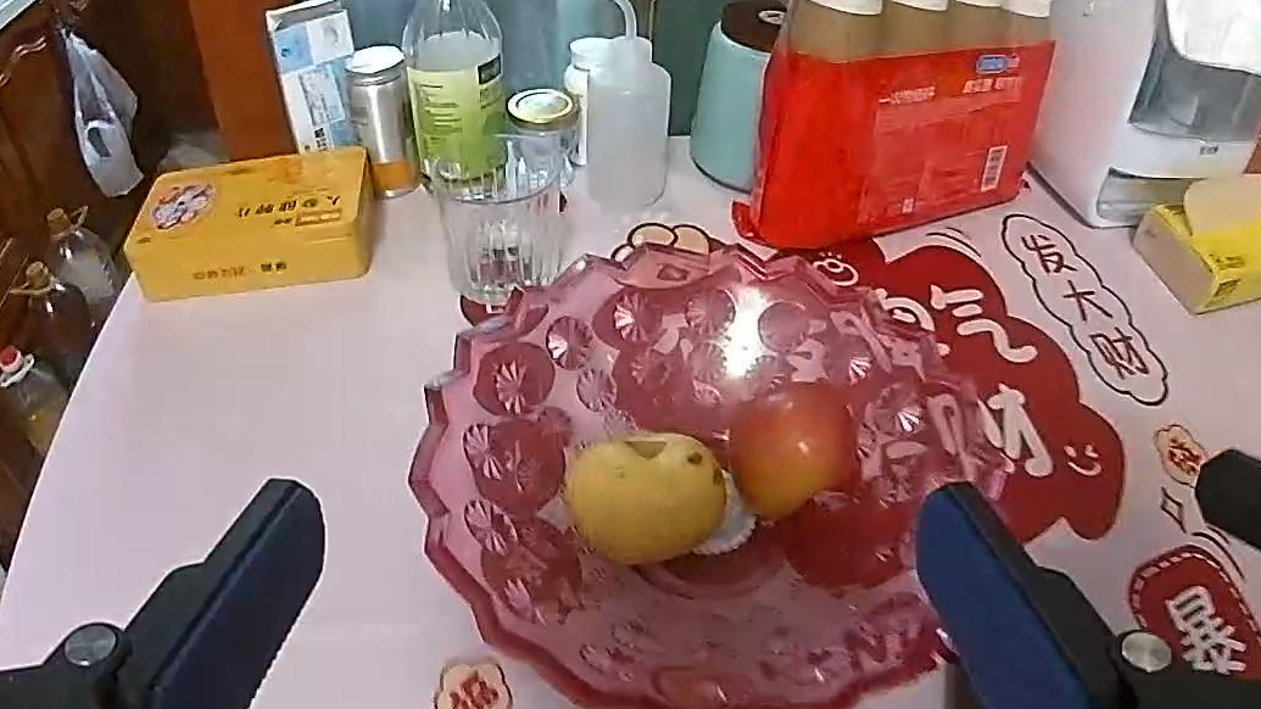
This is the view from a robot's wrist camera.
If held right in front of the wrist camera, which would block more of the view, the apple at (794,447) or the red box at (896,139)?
the red box
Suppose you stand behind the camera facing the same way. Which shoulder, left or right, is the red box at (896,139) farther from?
left
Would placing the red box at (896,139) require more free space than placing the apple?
yes
